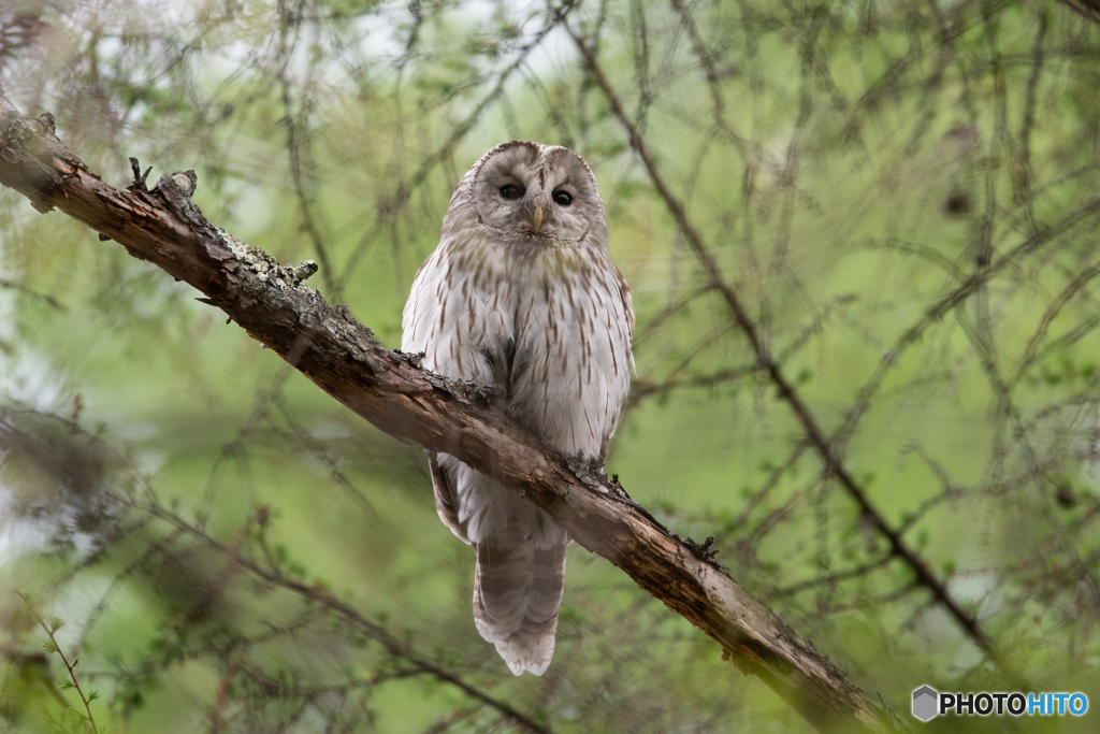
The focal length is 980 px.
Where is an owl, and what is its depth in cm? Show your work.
Position in the image: (534, 351)
Edge pixels: (516, 673), (530, 144)
Span in the image = √((530 - 516)² + (673 - 144)²) = 529 px
Actual span ≈ 50.0 cm
Distance from the camera = focal length · actual span / span in the image = 980 · 50.0 / 529 = 92.6 cm
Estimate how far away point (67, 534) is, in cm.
41.8
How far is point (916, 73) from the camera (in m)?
0.697
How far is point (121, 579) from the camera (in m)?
0.422
